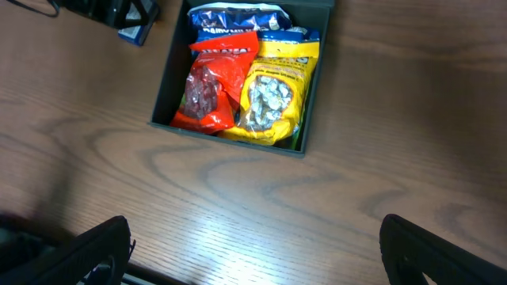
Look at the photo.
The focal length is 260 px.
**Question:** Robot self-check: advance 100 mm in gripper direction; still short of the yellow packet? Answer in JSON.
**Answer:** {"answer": true}

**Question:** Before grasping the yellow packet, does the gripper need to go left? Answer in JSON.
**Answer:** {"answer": false}

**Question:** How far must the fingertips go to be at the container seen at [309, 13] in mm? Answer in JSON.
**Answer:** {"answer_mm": 304}

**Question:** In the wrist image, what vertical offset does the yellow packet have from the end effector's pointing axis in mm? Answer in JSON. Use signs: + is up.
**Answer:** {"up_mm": 10}

